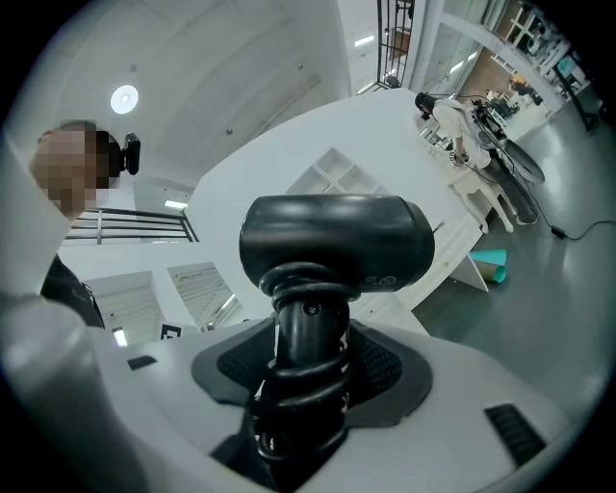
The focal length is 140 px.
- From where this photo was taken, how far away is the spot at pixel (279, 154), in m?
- Roughly 1.779 meters.
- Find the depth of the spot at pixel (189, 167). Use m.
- Roughly 3.222 meters.
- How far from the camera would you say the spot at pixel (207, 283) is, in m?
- Roughly 2.652 meters.
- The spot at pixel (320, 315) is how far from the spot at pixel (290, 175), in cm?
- Roughly 191.5 centimeters.
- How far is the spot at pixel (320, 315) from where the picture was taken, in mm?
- Roughly 88 millimeters.
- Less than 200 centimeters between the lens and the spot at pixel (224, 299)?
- No.
